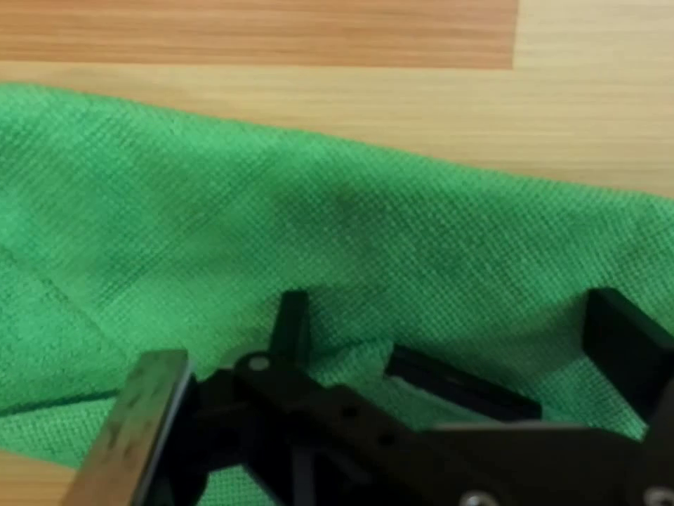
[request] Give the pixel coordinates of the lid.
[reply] Can't see any lid
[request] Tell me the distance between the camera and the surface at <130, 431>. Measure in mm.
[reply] 94 millimeters
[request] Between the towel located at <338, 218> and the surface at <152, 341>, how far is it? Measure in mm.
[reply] 69 millimeters
